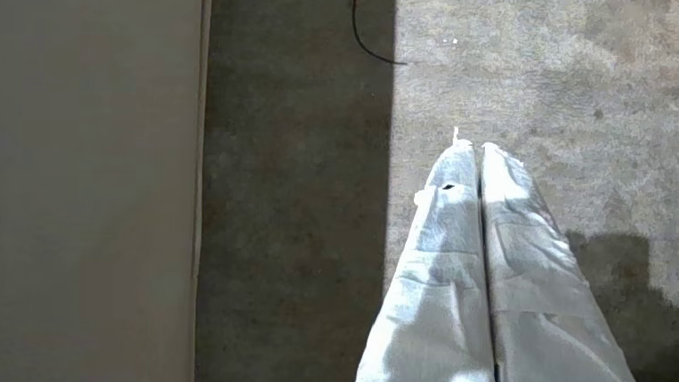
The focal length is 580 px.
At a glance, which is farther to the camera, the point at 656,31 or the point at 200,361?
the point at 200,361

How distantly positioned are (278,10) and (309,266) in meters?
0.246

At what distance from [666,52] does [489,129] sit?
0.188 meters

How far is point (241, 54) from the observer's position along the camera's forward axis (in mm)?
566

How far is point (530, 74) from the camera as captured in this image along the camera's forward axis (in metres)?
0.534

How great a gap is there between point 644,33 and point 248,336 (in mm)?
482

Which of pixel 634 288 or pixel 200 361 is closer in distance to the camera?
pixel 634 288

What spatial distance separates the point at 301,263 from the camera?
1.864ft

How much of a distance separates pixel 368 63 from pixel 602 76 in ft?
0.740

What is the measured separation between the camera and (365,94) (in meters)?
0.554

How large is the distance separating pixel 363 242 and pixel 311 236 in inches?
2.00

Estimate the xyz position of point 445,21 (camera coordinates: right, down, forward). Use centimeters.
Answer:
(10.2, -16.1, 54.2)

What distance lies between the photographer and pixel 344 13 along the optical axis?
55.3 centimetres

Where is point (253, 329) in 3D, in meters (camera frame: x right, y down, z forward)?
(-0.081, 0.134, 0.577)

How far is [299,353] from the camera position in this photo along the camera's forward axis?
0.573m

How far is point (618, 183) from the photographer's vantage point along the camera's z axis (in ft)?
1.732

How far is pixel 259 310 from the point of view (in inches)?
22.64

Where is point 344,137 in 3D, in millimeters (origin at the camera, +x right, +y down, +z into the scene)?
(7, -51, 558)

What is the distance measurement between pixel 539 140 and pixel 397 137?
13.7 cm

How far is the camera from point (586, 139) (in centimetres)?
53.0
